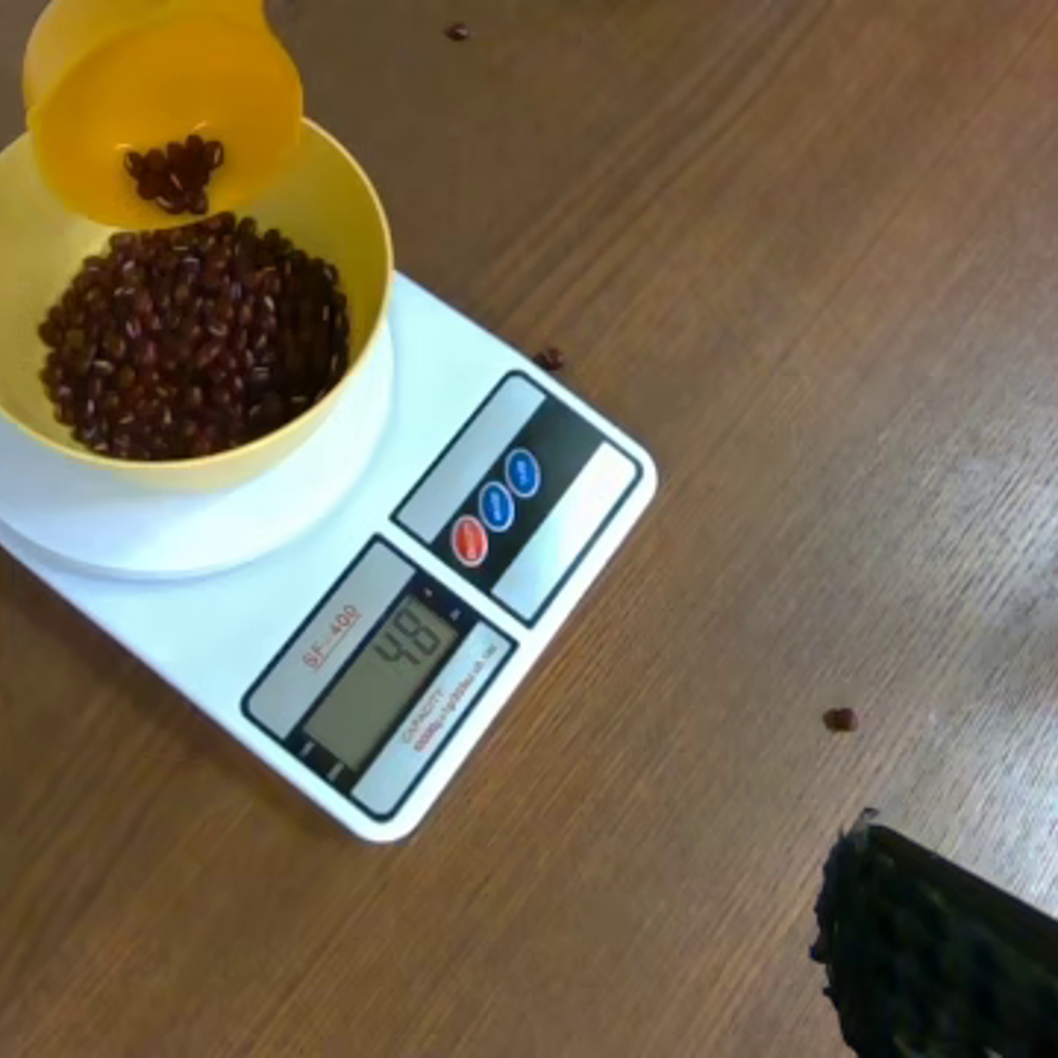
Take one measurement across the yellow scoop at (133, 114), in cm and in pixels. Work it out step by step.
True size ≈ 6.1 cm
Edges: (27, 114), (301, 114)
Size in the image = 301 - 27 = 274 px
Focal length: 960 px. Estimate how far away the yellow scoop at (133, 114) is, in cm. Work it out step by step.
Depth = focal length * true size / size in the image = 960 * 6.1 / 274 = 21.4 cm
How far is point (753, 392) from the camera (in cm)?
34.0
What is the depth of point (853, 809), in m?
0.295
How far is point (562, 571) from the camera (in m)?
0.301
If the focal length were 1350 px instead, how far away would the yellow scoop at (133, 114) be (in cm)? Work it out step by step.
Depth = focal length * true size / size in the image = 1350 * 6.1 / 274 = 30.1 cm
